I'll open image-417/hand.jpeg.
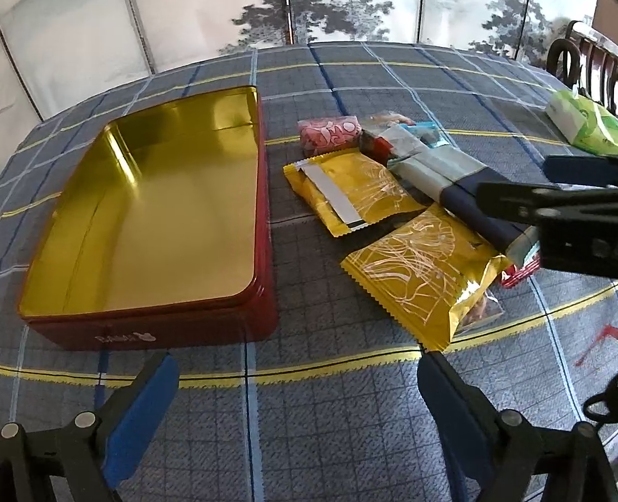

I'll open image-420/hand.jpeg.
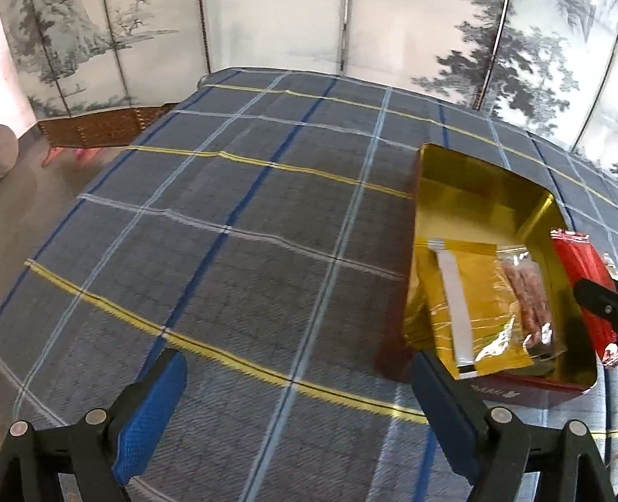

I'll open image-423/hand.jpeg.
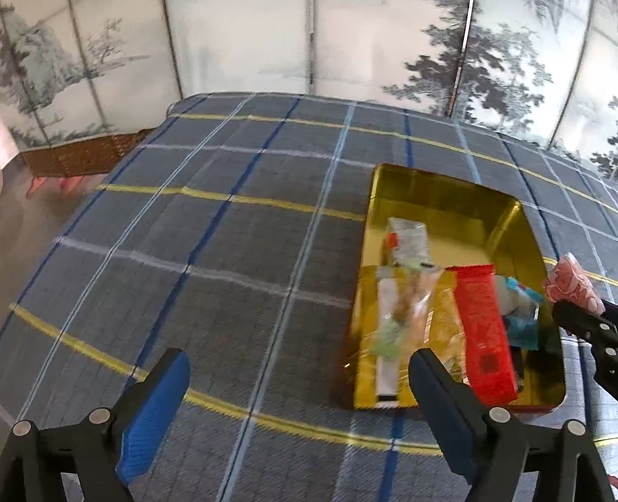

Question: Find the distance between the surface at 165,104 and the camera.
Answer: Roughly 1.041 meters.

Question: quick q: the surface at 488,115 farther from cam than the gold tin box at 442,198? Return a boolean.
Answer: true

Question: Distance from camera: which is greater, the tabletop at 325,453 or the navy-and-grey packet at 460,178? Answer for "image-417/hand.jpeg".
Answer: It's the navy-and-grey packet.

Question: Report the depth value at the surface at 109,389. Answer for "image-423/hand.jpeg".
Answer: Somewhere near 0.191 meters.

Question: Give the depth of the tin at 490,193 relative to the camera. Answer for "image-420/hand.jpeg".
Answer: Its depth is about 0.309 meters.

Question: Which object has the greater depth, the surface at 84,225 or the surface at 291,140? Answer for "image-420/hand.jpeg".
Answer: The surface at 291,140.

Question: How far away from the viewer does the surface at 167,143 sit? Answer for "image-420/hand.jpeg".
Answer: I'd say 0.370 meters.

